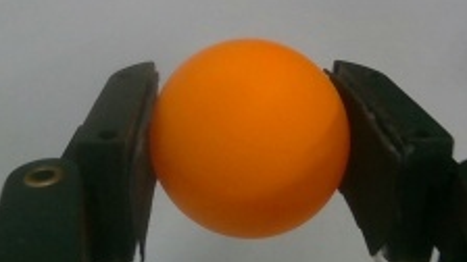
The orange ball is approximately 34 mm in width.
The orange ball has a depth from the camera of 67 mm.
